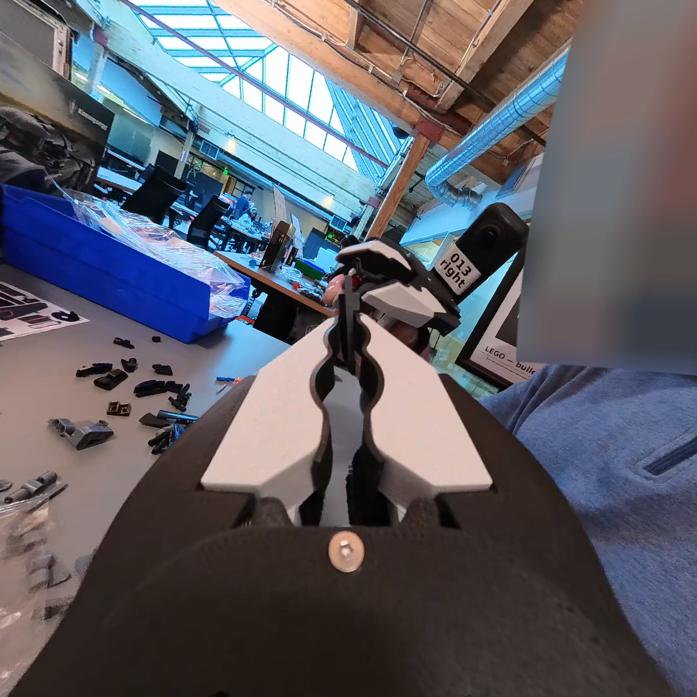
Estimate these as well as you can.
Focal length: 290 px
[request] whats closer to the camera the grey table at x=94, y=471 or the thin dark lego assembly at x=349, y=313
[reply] thin dark lego assembly
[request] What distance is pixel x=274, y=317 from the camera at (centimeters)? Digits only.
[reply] 177.9
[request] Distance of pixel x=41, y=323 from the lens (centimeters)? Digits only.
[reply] 32.8
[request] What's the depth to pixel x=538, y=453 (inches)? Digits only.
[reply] 10.9
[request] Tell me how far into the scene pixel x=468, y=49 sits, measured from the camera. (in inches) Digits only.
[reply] 113.9
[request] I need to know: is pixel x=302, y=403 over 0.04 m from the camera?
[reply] Yep
